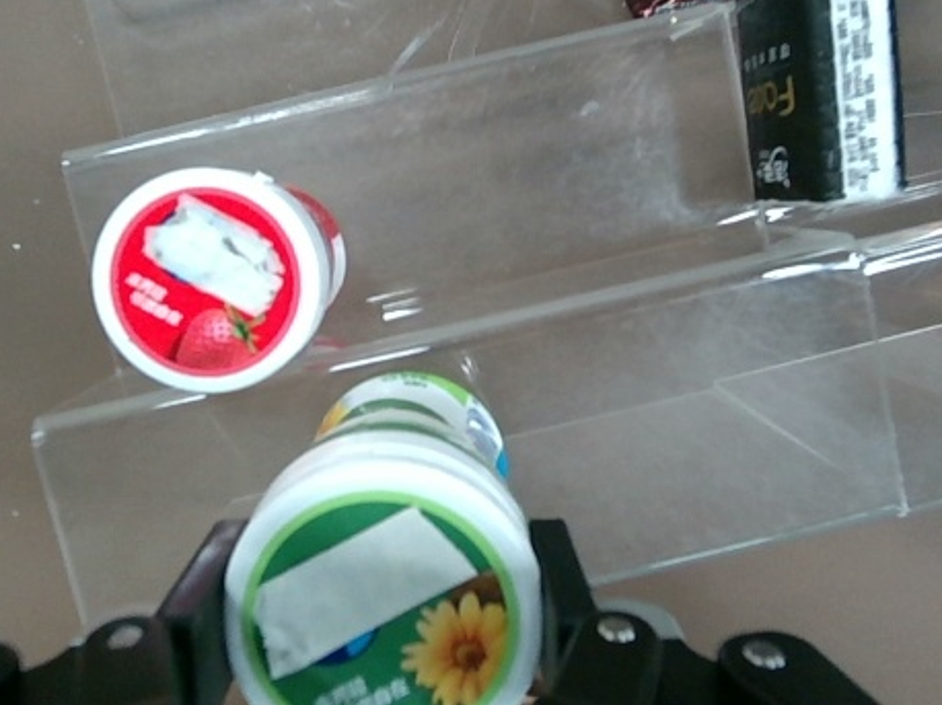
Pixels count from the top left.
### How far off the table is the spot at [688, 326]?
14.7 centimeters

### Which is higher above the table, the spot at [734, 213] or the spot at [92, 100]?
the spot at [734, 213]

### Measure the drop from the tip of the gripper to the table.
20.8 centimeters

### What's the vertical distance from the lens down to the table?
35.9 centimeters

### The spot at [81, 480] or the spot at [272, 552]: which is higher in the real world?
the spot at [272, 552]

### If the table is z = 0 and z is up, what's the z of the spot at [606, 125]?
8.5 centimeters

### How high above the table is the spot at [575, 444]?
14.6 centimeters

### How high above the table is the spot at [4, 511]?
0.0 centimeters

